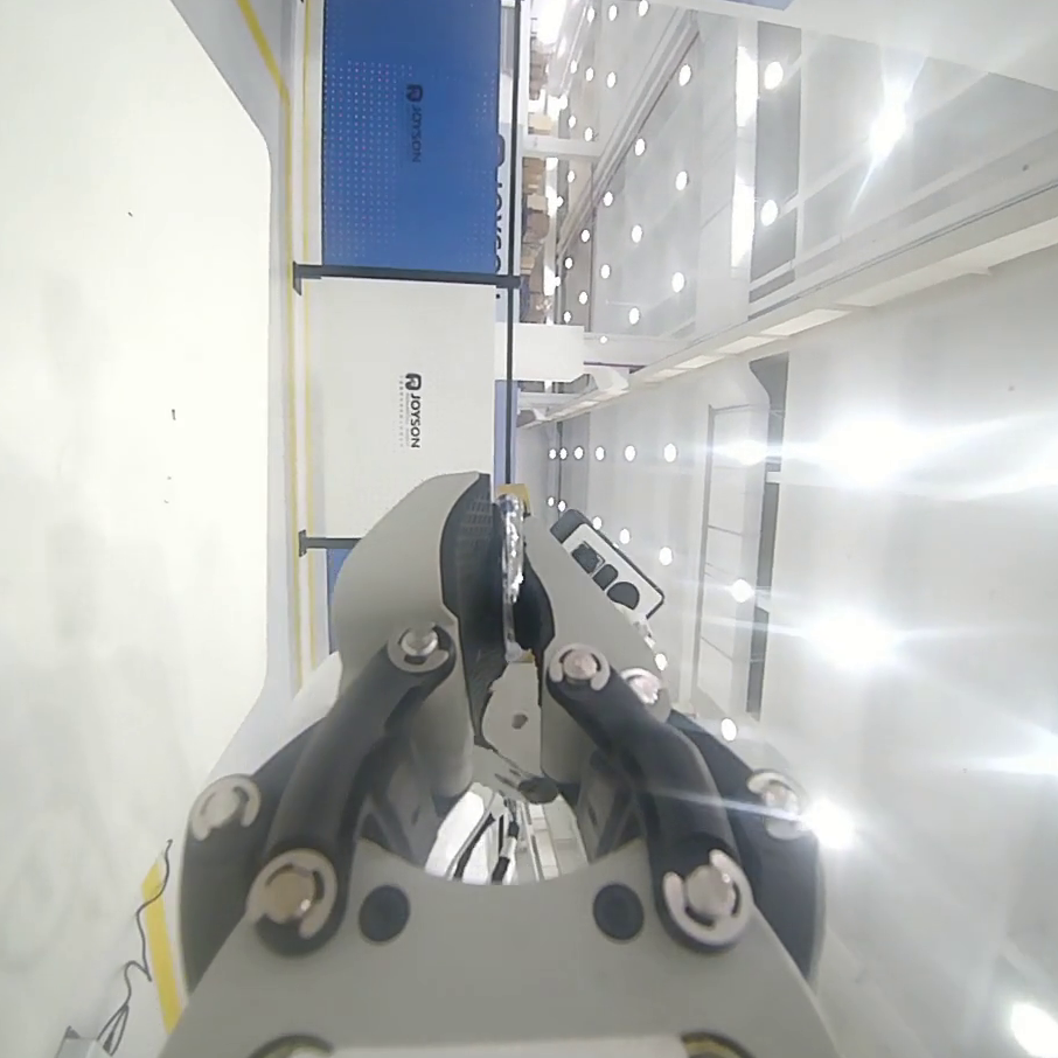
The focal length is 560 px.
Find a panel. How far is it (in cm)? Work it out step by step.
Location: (399, 125)
Edge pixels: (322, 123), (500, 128)
Span in pixels = √((500 − 322)² + (128 − 123)²) = 178 px
Actual span ≈ 92.3 cm
Depth = focal length × actual span / span in pixels = 560 × 92.3 / 178 = 290.4 cm
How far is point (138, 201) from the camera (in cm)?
33.0
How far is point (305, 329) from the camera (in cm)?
296.1
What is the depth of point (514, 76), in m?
2.856
